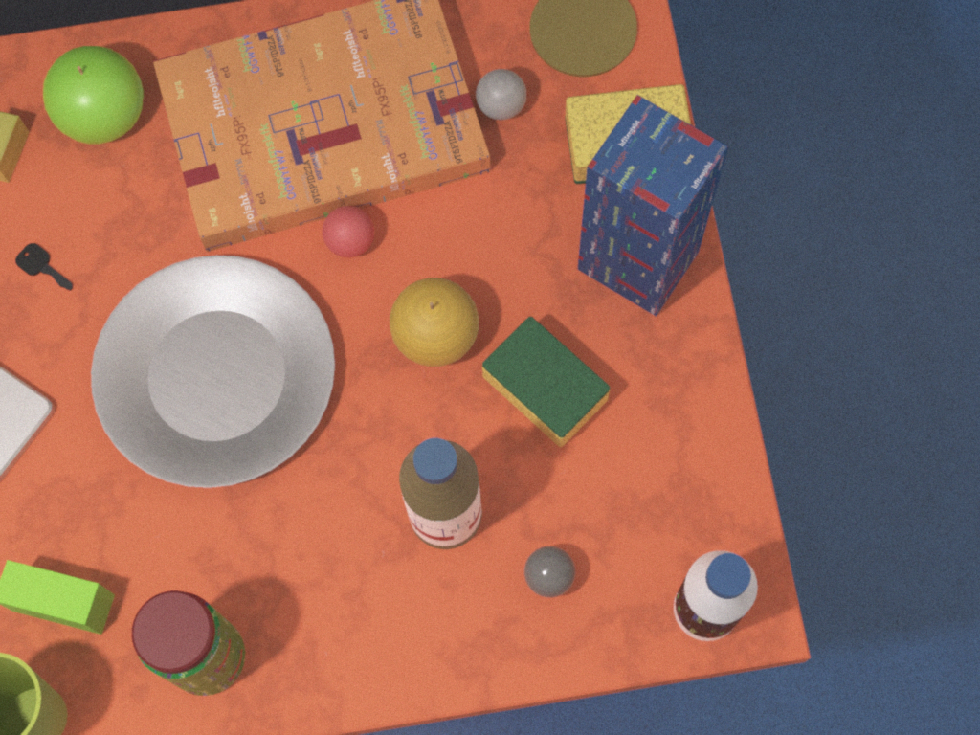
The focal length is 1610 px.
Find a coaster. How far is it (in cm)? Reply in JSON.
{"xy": [583, 34], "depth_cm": 139.9}
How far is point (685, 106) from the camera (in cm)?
133.9
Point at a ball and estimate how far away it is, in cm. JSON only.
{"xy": [347, 232], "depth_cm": 130.6}
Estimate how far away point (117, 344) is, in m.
1.307
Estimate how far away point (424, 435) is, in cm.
129.5
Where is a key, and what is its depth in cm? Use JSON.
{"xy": [39, 264], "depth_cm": 134.3}
